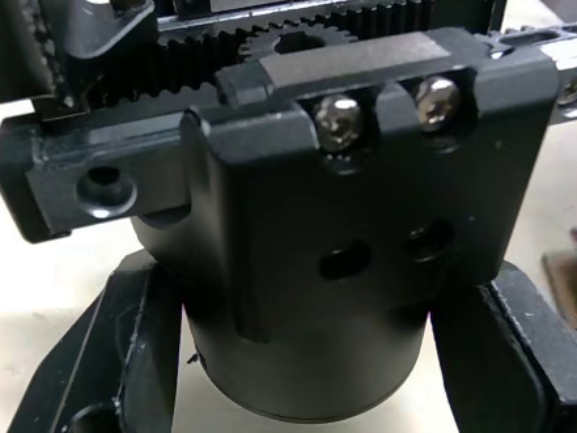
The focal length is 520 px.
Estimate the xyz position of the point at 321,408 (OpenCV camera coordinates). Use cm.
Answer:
(0.5, 3.2, 8.7)

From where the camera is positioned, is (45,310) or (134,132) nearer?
(134,132)

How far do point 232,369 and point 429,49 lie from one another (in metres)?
0.057

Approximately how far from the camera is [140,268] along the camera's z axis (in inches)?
3.03

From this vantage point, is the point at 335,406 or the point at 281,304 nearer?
the point at 281,304

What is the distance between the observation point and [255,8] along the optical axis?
69 millimetres

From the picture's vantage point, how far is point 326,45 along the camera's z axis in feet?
0.206

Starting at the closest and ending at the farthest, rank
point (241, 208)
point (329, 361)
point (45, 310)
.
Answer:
point (241, 208), point (329, 361), point (45, 310)

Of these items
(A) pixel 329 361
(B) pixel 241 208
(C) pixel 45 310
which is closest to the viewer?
(B) pixel 241 208

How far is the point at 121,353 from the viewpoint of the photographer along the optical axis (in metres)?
0.061

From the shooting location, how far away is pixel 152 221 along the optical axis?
0.222 ft

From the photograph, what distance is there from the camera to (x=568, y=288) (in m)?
0.145

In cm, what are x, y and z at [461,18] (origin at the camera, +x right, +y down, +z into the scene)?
(2.5, -2.8, 7.5)

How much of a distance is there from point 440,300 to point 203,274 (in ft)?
0.129

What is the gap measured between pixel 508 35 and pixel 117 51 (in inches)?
1.92

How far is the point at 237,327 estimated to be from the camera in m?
0.066

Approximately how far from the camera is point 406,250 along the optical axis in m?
0.064

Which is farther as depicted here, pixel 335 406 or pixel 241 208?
pixel 335 406

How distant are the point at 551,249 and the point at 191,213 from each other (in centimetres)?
13.4

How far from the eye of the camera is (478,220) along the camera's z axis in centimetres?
6.4

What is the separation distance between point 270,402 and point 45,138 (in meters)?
0.055

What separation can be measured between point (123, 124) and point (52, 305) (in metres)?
0.099

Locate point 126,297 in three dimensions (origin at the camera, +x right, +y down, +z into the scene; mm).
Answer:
(-23, 11, 70)
